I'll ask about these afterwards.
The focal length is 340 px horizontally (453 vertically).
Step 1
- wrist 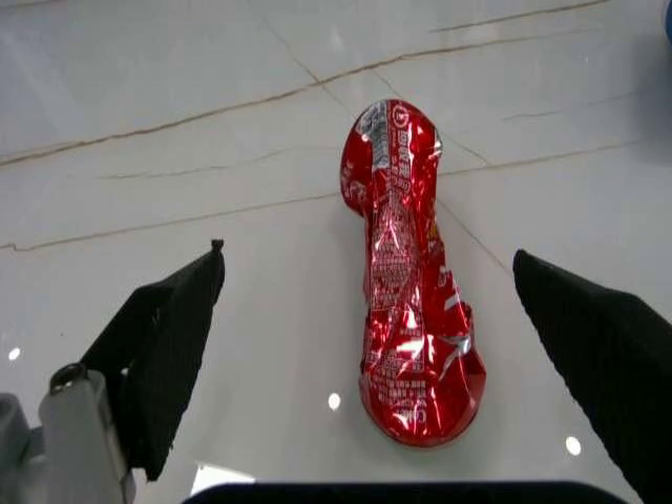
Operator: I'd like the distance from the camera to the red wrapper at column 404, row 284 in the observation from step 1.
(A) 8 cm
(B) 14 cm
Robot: B
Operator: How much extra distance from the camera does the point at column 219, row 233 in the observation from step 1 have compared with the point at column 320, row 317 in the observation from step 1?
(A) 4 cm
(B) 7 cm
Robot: A
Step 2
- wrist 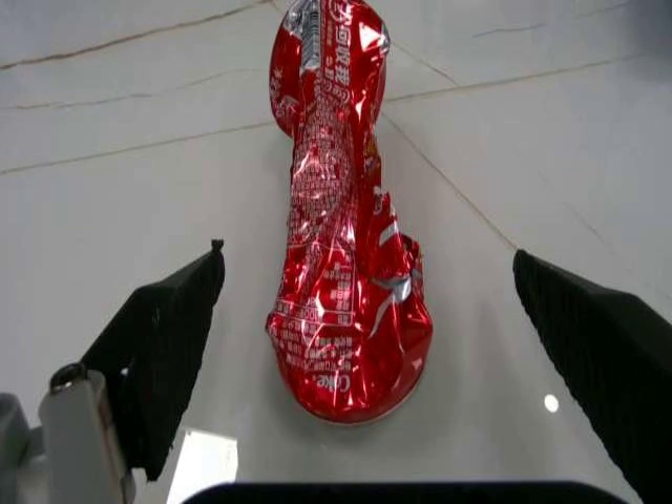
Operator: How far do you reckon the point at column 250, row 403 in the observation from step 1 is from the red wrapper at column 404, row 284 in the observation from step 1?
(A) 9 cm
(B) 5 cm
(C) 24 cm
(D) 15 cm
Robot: A
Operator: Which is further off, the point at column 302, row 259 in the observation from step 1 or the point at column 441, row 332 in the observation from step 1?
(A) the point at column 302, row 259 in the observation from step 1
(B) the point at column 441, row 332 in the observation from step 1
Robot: A
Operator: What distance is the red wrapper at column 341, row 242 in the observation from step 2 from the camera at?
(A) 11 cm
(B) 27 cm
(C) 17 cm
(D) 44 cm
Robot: A
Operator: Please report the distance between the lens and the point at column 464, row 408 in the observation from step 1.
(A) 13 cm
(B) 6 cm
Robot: A
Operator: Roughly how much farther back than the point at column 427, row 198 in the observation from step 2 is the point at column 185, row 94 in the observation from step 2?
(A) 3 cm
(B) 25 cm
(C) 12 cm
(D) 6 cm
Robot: D
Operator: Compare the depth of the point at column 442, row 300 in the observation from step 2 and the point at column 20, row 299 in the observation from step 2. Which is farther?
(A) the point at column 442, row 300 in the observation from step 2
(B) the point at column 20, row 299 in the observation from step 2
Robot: B
